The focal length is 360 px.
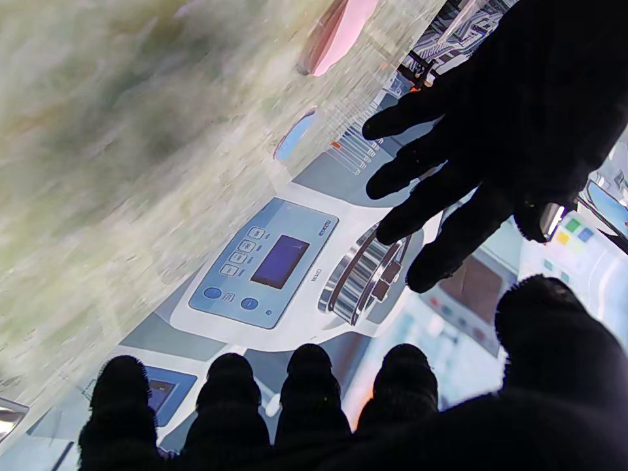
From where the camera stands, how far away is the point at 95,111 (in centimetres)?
14.5

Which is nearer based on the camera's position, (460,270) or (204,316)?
(204,316)

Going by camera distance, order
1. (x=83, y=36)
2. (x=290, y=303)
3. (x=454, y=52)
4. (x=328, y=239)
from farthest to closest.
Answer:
(x=454, y=52) > (x=328, y=239) > (x=290, y=303) > (x=83, y=36)

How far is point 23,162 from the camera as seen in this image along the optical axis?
131mm

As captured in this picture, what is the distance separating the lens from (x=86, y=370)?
463 mm

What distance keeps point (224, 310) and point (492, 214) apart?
54.2 centimetres

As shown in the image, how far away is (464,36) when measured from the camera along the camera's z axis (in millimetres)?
1829

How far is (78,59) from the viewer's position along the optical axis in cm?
12.2

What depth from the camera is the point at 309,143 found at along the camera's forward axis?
632mm

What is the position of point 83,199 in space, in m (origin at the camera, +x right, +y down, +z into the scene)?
(-0.120, -0.018, 0.181)

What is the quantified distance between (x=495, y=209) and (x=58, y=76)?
0.649 feet

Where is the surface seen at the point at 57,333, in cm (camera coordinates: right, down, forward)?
(-21.1, 8.1, 28.4)

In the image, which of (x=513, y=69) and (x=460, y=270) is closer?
(x=513, y=69)

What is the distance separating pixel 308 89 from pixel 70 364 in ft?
1.299

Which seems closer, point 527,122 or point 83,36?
point 83,36

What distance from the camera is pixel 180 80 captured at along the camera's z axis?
7.06 inches

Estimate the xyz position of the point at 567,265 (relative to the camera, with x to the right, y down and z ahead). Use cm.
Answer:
(77.7, 9.2, 111.9)

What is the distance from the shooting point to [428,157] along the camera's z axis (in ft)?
0.765

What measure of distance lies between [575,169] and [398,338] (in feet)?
2.139

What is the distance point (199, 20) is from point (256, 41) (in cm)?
6.1

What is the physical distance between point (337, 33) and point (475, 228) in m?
0.203

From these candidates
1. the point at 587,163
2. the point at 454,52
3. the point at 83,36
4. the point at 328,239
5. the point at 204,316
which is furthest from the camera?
the point at 454,52

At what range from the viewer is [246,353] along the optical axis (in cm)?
61.9
